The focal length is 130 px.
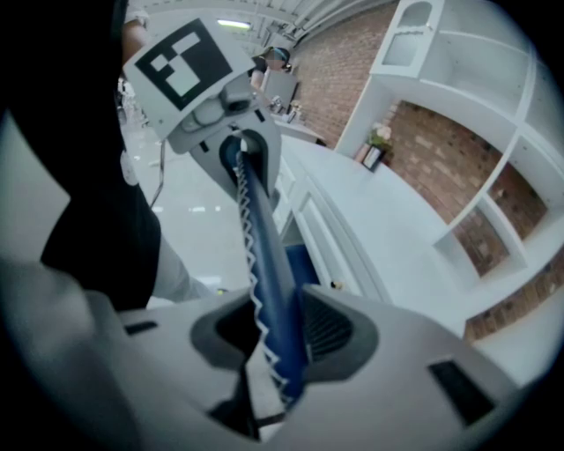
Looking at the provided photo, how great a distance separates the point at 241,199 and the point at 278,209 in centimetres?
53.1

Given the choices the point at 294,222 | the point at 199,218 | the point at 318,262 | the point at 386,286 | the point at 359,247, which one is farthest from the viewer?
the point at 199,218

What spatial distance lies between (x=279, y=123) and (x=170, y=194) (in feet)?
4.26

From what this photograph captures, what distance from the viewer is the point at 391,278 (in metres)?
0.19

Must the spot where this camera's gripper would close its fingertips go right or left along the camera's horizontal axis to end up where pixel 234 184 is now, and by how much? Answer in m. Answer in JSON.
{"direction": "left", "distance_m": 0.056}

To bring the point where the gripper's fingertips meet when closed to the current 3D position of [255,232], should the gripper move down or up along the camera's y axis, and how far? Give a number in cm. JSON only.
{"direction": "up", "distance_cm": 4.5}

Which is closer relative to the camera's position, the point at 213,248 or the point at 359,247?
the point at 359,247

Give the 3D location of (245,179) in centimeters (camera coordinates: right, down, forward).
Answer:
(-4.5, -4.6, 13.2)

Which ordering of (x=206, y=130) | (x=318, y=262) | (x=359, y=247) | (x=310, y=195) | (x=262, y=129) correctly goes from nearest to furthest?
(x=206, y=130) → (x=262, y=129) → (x=359, y=247) → (x=318, y=262) → (x=310, y=195)

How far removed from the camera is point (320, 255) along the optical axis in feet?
1.11

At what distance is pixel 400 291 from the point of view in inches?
6.90

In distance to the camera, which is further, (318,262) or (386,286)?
(318,262)

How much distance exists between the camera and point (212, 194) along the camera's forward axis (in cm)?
124.0

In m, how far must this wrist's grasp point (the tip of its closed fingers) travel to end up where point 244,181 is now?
0.10

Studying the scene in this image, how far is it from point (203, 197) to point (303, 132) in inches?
46.85

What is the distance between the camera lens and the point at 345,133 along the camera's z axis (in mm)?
670

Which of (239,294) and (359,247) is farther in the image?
(359,247)

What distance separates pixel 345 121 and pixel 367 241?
1.29 meters

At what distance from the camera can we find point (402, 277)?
0.20 m

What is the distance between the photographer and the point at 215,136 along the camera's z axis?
0.356 feet

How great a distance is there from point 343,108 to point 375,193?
3.767ft

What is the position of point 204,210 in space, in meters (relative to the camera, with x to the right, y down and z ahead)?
(-0.765, -0.110, 1.078)

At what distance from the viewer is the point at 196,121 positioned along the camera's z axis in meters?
0.09

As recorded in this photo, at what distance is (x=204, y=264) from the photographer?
2.599 feet

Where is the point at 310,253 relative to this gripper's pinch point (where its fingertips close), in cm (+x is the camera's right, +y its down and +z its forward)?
(7.3, 3.8, 26.8)

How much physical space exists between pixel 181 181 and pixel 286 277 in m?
1.72

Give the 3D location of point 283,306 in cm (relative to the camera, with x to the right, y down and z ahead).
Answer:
(-0.3, 5.0, 7.0)
